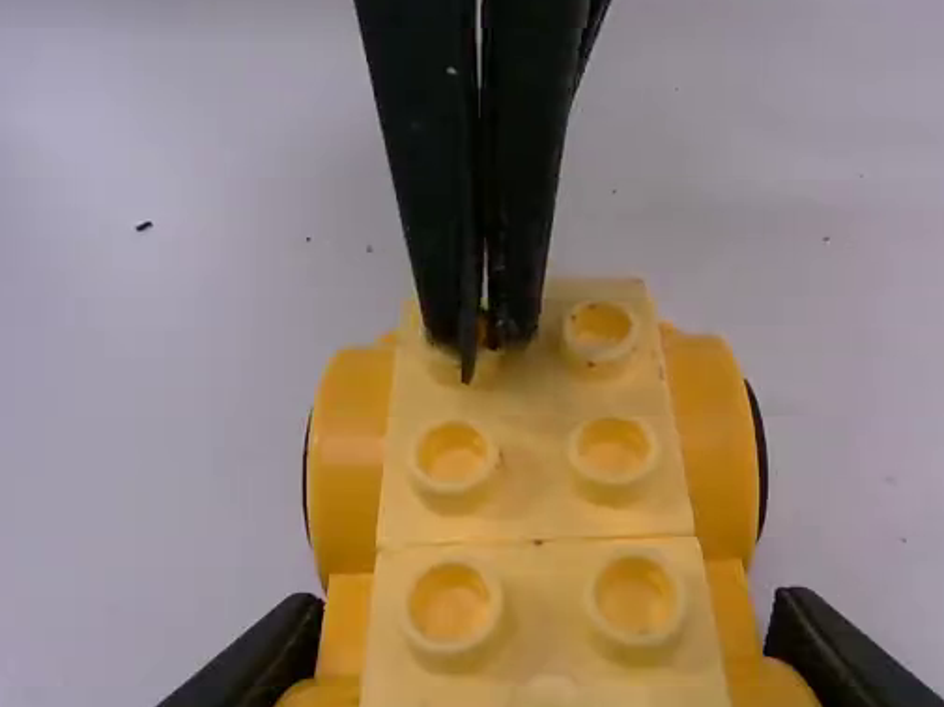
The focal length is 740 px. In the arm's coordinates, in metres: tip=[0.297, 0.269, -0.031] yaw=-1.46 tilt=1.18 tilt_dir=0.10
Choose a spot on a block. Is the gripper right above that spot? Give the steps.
Block: at (543, 674)
Where the gripper would land: (560, 634)
Offset right in the picture ≈ -0.003 m
Offset up in the picture ≈ -0.015 m
Picture right, in the arm's axes = (cos(yaw), sin(yaw)) = (cos(-1.46), sin(-1.46)) = (0.111, -0.994)
Picture up, in the arm's axes = (-sin(yaw), cos(yaw)) = (0.994, 0.111)
Move = offset right × picture right + offset up × picture up = -0.003 × (0.111, -0.994) + (-0.015) × (0.994, 0.111) = (-0.015, 0.001) m
Goal = tip + move = (0.297, 0.269) + (-0.015, 0.001) = (0.282, 0.270) m
Length of the move = √((-0.015)² + 0.001²) = 0.015 m
Lined up (within 0.02 m)? 0.015 < 0.02, so yes
